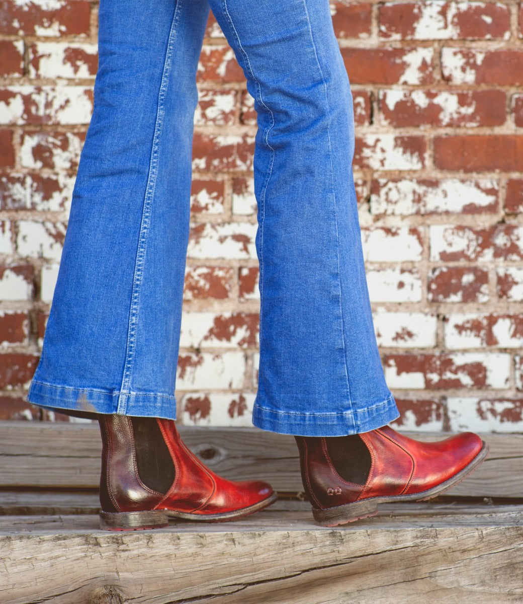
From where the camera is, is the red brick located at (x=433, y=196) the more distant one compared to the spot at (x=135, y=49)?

yes

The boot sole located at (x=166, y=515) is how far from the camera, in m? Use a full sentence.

The range from the camera to the boot sole located at (x=166, y=515) is 1.098 metres.

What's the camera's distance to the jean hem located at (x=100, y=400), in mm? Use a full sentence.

Seen from the camera, the jean hem located at (x=100, y=400) lies at a depth of 1051 millimetres.

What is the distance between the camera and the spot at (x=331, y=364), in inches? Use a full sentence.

The camera is separated from the spot at (x=331, y=364) by 41.4 inches.

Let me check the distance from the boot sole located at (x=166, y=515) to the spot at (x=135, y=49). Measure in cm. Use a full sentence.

In the real scene, the boot sole located at (x=166, y=515) and the spot at (x=135, y=49) are separated by 62.5 centimetres, point to point.

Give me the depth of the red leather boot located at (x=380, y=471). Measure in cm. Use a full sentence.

The distance between the lens and the red leather boot located at (x=380, y=471) is 108.9 centimetres.

